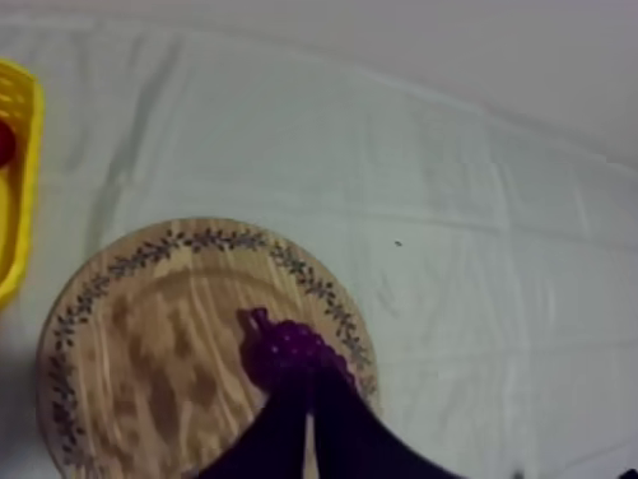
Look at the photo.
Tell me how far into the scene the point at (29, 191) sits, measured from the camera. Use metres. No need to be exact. 0.33
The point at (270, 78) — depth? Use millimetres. 620
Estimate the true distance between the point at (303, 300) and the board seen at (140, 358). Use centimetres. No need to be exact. 18
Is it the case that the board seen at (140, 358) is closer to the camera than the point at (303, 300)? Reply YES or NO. YES
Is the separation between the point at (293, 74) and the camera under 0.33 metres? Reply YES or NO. NO
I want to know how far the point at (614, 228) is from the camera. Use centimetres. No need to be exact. 83
